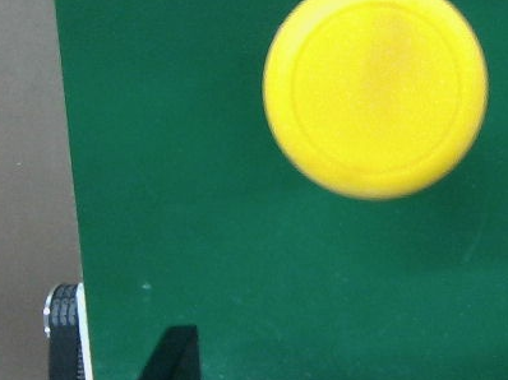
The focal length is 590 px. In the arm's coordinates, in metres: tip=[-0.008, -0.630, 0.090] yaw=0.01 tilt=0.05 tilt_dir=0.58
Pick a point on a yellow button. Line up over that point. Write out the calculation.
Yellow button: pixel (375, 75)
Going straight down, the gripper lands at: (367, 302)
Offset right in the picture: about 0.000 m
Offset up in the picture: about 0.070 m
Picture right, in the arm's axes = (cos(yaw), sin(yaw)) = (cos(0.01), sin(0.01)) = (1.000, 0.010)
Picture up, in the arm's axes = (-sin(yaw), cos(yaw)) = (-0.010, 1.000)
Move = offset right * picture right + offset up * picture up = 0.000 * (1.000, 0.010) + 0.070 * (-0.010, 1.000) = (-0.001, 0.070) m
Goal = tip + move = (-0.008, -0.630) + (-0.001, 0.070) = (-0.009, -0.560) m
Distance to move = sqrt((-0.001)^2 + 0.070^2) = 0.070 m
Lined up to begin with (within 0.02 m)? 0.070 >= 0.02, so no
